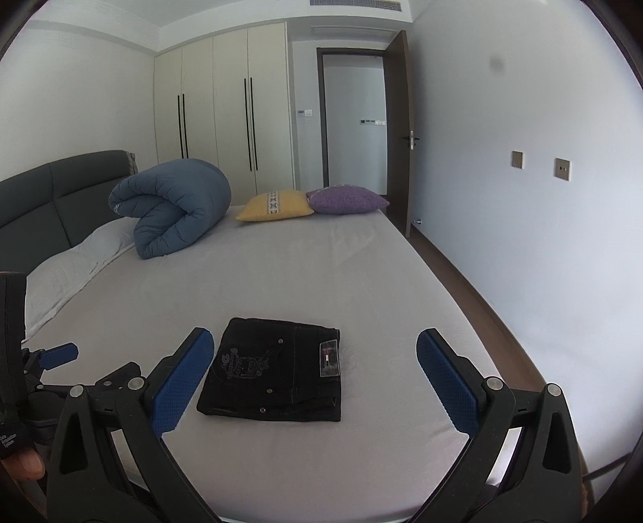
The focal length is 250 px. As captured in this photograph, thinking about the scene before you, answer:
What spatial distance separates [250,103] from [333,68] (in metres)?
1.623

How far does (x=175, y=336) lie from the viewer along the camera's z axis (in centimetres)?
61.7

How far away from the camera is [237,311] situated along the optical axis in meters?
0.714

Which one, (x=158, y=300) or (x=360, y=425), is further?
(x=158, y=300)

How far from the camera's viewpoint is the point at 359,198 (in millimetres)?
1436

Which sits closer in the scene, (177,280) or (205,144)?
(177,280)

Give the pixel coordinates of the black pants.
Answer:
(277, 372)

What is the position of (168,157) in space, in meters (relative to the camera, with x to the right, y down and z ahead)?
(-1.912, -1.368, 2.608)

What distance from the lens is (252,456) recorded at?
33.5 cm

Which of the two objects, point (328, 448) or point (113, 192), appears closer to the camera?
point (328, 448)

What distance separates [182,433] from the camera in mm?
360

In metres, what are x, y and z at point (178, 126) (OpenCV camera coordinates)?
(-1.758, -1.752, 2.486)

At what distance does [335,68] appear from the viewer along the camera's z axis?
10.055 feet

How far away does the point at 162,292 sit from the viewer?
82.3 centimetres

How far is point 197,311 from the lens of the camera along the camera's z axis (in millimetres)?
716

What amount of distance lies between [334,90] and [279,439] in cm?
417.5

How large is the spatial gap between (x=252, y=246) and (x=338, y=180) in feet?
10.068

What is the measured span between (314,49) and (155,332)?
4.012 metres
